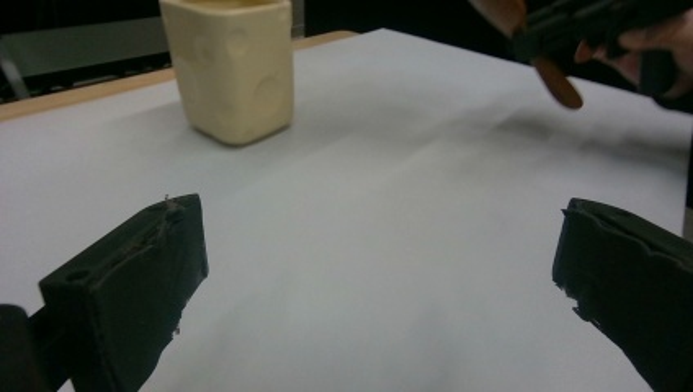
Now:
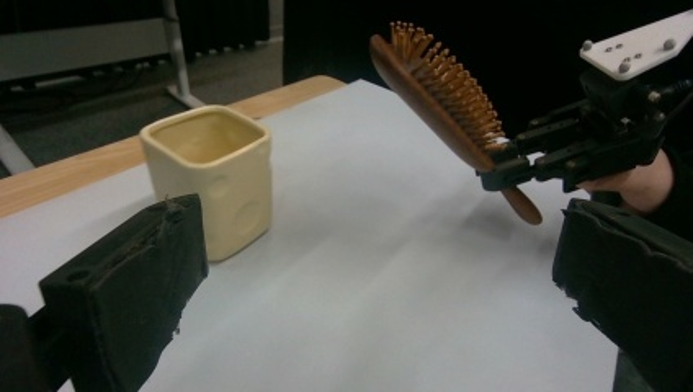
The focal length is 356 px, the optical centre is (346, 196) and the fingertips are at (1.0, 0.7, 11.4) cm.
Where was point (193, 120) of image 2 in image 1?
out of view
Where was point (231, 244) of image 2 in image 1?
[251, 124]
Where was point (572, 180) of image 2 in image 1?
[617, 28]
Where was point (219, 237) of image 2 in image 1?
[239, 112]
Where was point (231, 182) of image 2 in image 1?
[249, 40]
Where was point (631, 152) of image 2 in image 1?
out of view
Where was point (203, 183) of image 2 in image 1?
[221, 35]
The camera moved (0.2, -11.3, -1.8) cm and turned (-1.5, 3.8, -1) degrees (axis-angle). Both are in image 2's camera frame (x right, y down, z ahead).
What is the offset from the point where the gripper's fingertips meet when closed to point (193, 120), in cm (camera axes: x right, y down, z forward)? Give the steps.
Match in image 1: out of view, so can't triangulate
Depth ≈ 31.2 cm
Right of the camera = (x − centre x) × depth ÷ focal length = (193 − 346) × 31.2 ÷ 356 = -13.4 cm
Down from the camera = (y − centre y) × depth ÷ focal length = (120 − 196) × 31.2 ÷ 356 = -6.7 cm
Offset = (right, down, depth) − fingertips = (-13.4, -6.7, 31.2) − (1.0, 0.7, 11.4) = (-14.4, -7.4, 19.8) cm
Between the fingers? no
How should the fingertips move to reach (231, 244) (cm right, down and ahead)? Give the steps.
Match in image 1: (251, 124)
Lens distortion: small
With the camera's turn undone = (251, 124) rotated by (1.5, -3.8, 1) degrees = (226, 111)
Parallax in y = 111 − 244 = -133 px
Pixels from centre = 111 − 196 = -85 px
Depth = (focal length × move down − pixels from centre × move ahead) ÷ parallax = (356 × (-11.3) − (-85) × (-1.8)) ÷ (-133) = (-4022.8 − 153) ÷ (-133) = -4175.8 ÷ (-133) = 31.4 cm
Right of the camera = (x − centre x) × depth ÷ focal length = (231 − 346) × 31.4 ÷ 356 = -10.1 cm
Down from the camera = (y − centre y) × depth ÷ focal length = (244 − 196) × 31.4 ÷ 356 = 4.2 cm
Offset = (right, down, depth) − fingertips = (-10.1, 4.2, 31.4) − (1.0, 0.7, 11.4) = (-11.1, 3.5, 20.0) cm
Between the fingers? no
